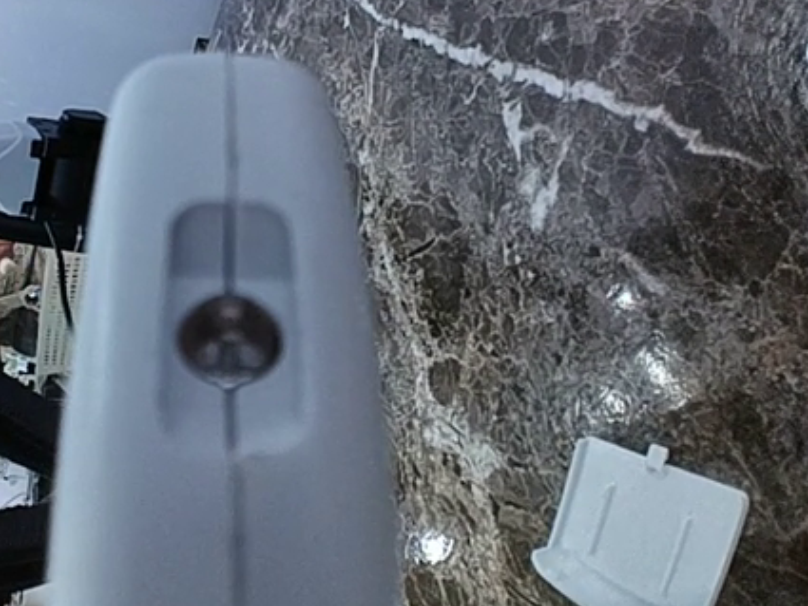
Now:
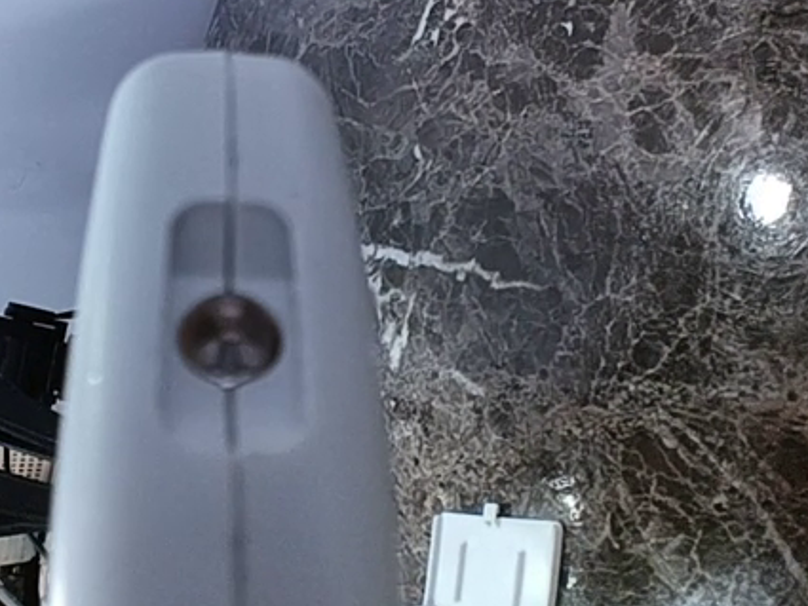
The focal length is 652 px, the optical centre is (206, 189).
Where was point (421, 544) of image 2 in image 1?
[552, 466]
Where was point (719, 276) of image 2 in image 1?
out of view
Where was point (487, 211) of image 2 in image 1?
[684, 44]
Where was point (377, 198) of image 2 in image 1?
[517, 2]
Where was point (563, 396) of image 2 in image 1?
[780, 326]
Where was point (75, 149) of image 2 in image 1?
out of view
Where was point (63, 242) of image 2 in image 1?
[126, 35]
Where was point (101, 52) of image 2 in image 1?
out of view
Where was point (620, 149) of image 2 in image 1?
out of view
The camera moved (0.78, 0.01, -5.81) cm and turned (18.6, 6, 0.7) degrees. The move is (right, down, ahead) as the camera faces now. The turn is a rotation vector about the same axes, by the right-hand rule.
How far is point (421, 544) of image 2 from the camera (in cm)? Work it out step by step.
In image 1: (552, 466)
Lens distortion: too large to triangulate
Depth by eye ≈ 17.5 cm
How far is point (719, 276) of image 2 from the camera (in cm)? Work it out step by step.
In image 1: out of view, so can't triangulate
Depth by eye ≈ 10.8 cm
